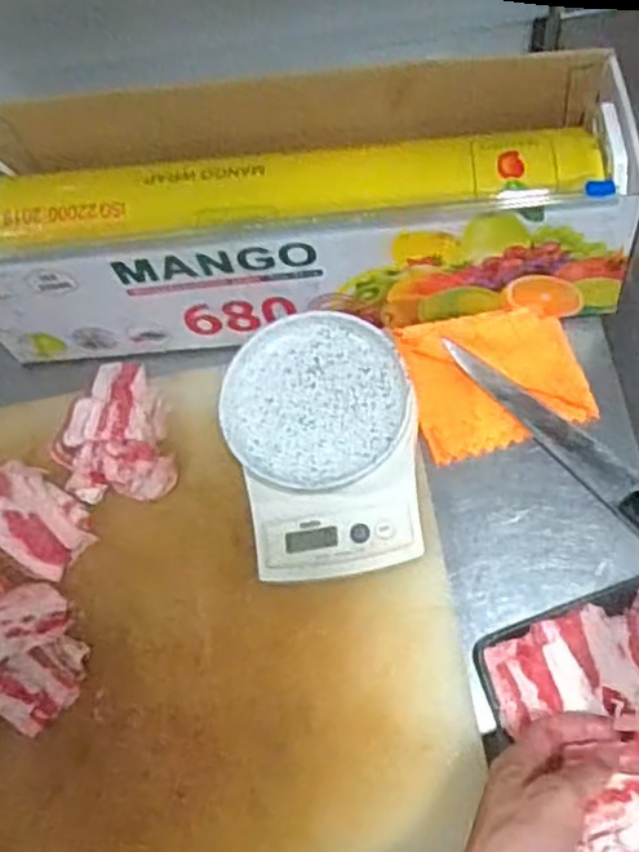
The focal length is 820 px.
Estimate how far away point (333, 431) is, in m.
0.581
